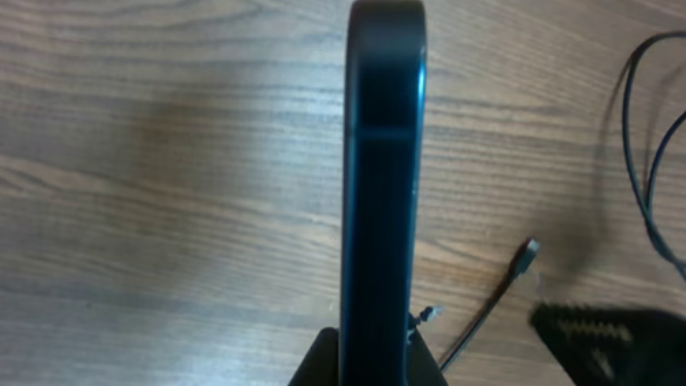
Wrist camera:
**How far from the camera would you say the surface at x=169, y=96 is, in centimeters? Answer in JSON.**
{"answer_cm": 27}

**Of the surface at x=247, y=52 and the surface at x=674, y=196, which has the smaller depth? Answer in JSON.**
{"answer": "surface at x=247, y=52"}

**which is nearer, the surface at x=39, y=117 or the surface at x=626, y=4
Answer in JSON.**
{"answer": "surface at x=39, y=117"}

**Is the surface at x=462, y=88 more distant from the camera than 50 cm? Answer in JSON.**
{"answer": false}

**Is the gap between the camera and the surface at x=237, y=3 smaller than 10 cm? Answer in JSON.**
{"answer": false}

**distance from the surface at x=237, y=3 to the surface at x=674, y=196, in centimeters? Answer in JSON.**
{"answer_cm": 39}

